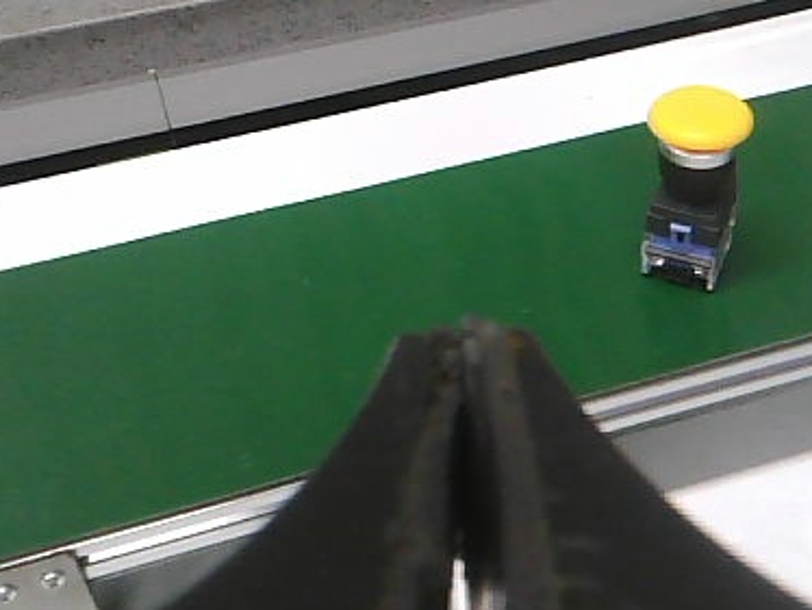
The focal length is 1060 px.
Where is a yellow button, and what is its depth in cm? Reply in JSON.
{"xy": [693, 118], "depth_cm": 39.4}
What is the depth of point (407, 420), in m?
0.096
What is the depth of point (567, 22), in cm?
67.8
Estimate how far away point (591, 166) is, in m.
0.496
